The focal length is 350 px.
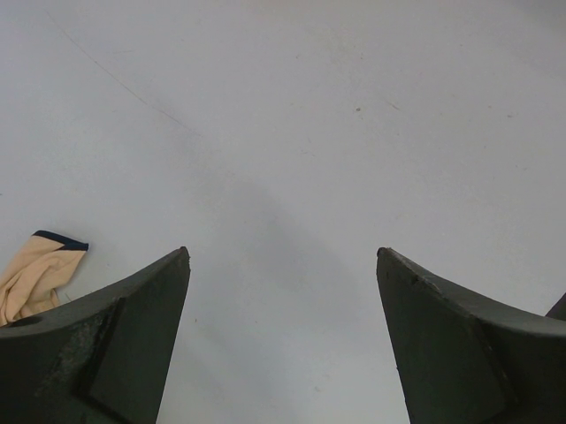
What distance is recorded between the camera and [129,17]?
0.388m

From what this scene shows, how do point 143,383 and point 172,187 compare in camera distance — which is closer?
point 143,383

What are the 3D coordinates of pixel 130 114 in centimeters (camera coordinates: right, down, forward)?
(-16.5, -10.7, 36.5)

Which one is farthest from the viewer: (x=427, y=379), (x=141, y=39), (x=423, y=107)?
(x=141, y=39)

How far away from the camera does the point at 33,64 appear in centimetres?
38.7

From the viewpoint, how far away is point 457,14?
13.95 inches

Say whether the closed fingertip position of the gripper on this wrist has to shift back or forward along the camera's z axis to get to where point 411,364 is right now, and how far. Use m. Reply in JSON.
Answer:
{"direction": "back", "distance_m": 0.041}

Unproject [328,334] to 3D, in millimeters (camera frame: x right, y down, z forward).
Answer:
(38, 107, 307)

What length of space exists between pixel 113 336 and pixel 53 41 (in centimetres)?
44.3

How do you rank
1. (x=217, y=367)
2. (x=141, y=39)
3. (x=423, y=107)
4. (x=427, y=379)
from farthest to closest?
(x=141, y=39) > (x=423, y=107) > (x=217, y=367) > (x=427, y=379)

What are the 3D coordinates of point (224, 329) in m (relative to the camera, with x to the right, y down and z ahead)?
(-0.057, 0.105, 0.315)

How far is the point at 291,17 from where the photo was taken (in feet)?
1.216

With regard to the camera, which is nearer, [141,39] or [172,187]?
[172,187]

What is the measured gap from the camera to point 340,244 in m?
0.321

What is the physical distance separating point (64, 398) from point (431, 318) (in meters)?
0.088

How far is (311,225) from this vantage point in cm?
32.7

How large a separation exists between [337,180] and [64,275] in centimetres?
27.0

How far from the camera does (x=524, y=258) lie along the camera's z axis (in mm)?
305

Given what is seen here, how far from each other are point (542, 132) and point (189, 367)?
395 millimetres

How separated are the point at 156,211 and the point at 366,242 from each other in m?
0.205

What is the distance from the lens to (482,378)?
70 millimetres

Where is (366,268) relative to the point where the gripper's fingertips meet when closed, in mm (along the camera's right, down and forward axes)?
(75, 31, 166)

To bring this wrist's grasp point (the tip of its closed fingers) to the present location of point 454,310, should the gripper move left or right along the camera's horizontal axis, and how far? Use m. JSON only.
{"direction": "right", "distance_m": 0.042}

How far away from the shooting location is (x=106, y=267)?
33.5 centimetres

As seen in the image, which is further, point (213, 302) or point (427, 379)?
point (213, 302)

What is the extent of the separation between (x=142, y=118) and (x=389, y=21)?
27.9 cm

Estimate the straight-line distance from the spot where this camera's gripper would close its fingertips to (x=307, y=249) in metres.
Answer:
0.175
